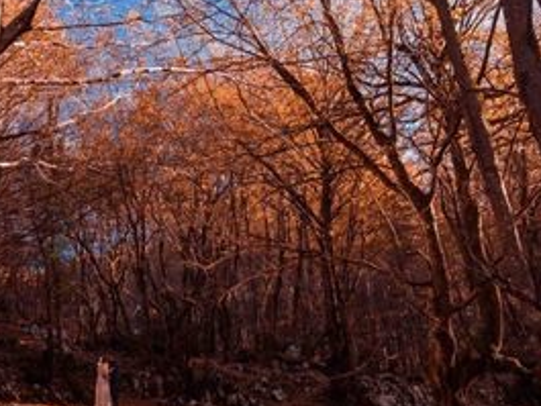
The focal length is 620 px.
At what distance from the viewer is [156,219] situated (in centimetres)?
2307

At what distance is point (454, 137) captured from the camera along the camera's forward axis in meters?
8.58

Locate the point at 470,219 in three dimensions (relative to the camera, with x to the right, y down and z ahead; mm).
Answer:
(2367, 274, 8681)

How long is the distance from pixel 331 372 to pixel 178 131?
35.0 feet

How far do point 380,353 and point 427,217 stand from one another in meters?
17.7

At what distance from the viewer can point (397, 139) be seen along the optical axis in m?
10.2

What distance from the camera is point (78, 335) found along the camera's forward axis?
30.4 m

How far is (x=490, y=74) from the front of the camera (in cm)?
1156

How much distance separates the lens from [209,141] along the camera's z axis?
1787 centimetres

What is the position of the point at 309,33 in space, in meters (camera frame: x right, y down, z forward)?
(0.51, -2.82, 11.59)

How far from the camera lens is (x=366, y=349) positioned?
3043cm

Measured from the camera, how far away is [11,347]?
856 inches

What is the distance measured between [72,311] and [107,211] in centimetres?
1306

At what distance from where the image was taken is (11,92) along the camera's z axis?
543 inches

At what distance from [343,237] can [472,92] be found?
20.1m

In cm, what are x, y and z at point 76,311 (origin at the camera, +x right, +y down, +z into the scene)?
(-1090, 606, 3332)

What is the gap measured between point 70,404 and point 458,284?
11624 millimetres

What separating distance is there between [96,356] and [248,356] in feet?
22.6
